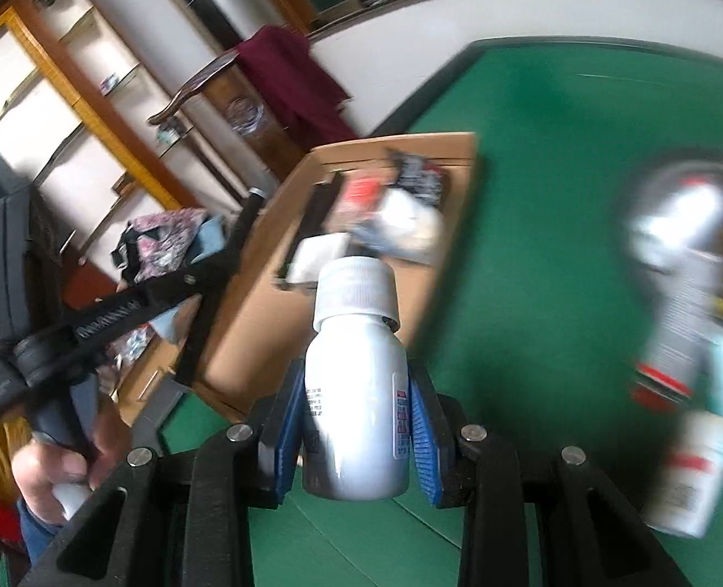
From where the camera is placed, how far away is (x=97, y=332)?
0.109 m

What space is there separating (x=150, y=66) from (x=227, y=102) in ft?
2.888

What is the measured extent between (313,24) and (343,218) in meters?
1.631

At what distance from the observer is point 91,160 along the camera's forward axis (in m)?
1.120

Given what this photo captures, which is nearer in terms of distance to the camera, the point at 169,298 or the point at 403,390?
the point at 403,390

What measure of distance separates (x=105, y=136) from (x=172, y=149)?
371 mm

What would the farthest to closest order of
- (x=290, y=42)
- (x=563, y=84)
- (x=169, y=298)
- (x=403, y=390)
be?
(x=290, y=42) → (x=563, y=84) → (x=169, y=298) → (x=403, y=390)

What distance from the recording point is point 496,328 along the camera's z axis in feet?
0.634

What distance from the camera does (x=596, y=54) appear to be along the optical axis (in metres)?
0.308

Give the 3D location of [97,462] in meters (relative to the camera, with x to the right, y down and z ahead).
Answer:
(-0.140, 0.092, 0.123)

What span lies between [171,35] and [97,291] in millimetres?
1300

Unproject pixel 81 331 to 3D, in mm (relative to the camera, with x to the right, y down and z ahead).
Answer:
(-115, 17, 104)

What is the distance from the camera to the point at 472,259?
0.759 feet

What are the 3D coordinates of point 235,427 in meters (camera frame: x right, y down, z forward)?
(-0.033, 0.035, 0.080)

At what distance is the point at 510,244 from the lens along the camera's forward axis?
8.74 inches

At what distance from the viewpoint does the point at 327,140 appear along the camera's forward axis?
949 mm

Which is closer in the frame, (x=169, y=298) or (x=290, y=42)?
(x=169, y=298)

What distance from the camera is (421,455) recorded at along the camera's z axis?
8.3 centimetres

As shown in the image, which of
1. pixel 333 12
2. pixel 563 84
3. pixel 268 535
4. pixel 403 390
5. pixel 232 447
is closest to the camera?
pixel 232 447

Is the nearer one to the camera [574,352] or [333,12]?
[574,352]

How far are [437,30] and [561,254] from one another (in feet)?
4.207

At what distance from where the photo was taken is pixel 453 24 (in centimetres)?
93.4

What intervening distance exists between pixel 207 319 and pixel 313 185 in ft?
0.716
